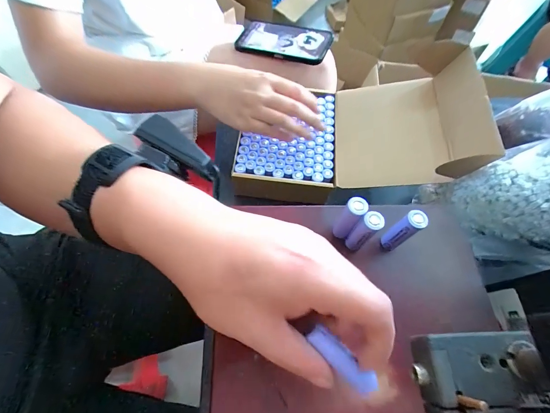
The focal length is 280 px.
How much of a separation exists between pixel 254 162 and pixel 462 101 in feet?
0.886

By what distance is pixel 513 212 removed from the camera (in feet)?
0.859

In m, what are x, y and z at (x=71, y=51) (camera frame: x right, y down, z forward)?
(-0.254, -0.194, 0.350)

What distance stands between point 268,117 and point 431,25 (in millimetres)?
1333

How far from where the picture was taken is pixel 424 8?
115.5cm

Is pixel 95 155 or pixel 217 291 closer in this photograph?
pixel 217 291

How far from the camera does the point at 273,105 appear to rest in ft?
1.037

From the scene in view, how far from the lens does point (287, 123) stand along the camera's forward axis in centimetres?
32.9

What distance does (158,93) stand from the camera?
0.360 meters

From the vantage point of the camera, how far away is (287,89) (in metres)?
0.325

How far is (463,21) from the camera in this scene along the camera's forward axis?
1239 millimetres

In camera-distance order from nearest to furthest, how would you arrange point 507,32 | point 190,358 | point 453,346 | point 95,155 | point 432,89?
point 453,346 → point 95,155 → point 432,89 → point 190,358 → point 507,32

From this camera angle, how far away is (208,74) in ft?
1.037

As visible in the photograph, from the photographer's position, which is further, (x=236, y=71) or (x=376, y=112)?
(x=376, y=112)

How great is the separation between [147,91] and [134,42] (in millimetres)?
205

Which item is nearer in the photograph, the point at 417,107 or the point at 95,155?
the point at 95,155

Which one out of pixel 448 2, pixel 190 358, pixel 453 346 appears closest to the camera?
pixel 453 346

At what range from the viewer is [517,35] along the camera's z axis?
121.7 centimetres

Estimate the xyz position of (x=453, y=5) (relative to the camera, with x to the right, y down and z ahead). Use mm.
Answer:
(735, -828, 1153)

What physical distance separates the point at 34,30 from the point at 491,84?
49.37 inches

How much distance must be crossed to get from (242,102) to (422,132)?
0.256m

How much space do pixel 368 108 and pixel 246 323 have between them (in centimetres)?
35.7

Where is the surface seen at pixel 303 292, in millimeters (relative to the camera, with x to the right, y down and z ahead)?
(14, 43, 140)
